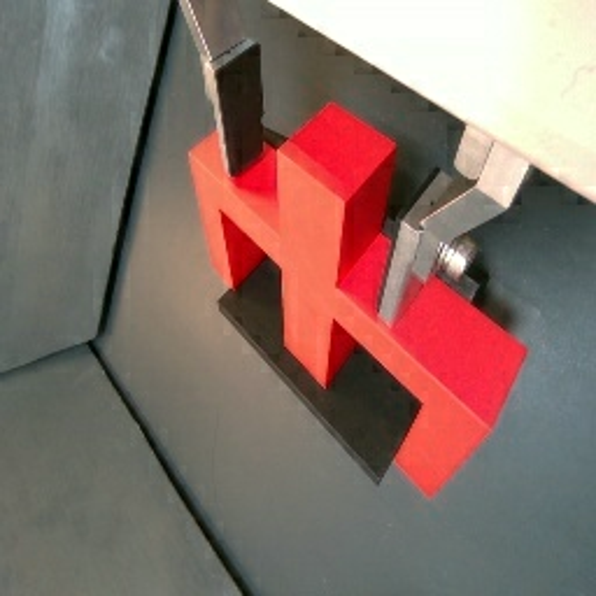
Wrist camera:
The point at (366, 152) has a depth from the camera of 125 mm.
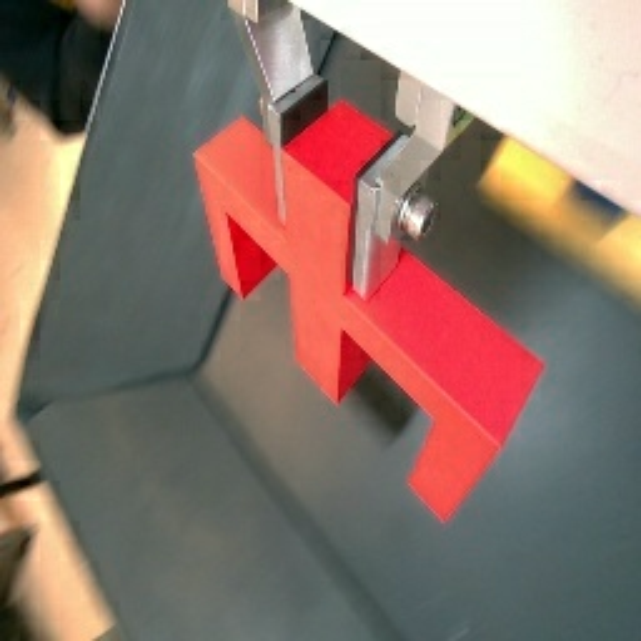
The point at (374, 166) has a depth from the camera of 115 mm.
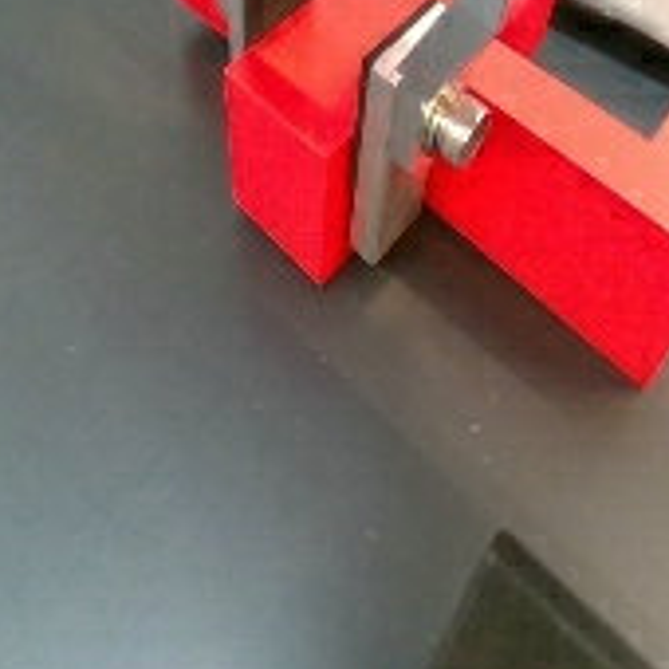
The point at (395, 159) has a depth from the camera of 129 mm.
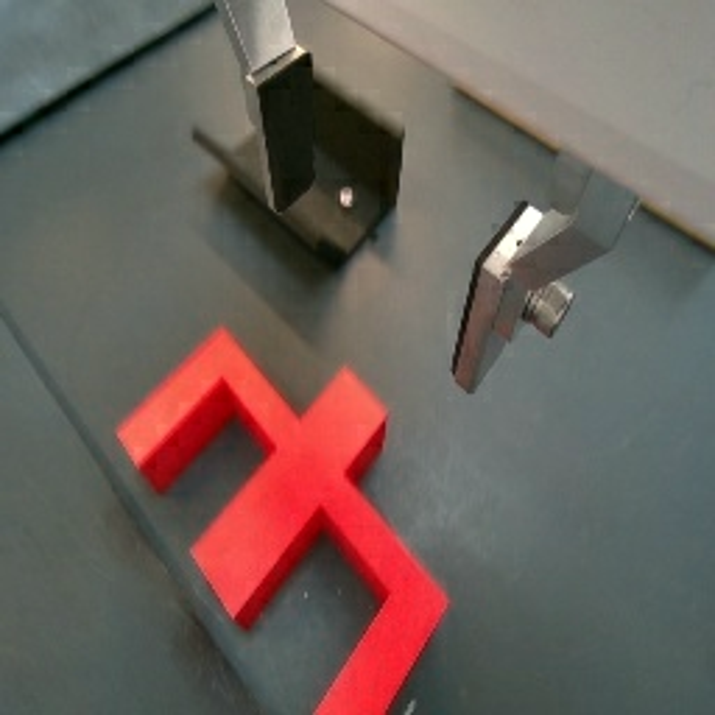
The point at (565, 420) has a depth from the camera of 253 mm.
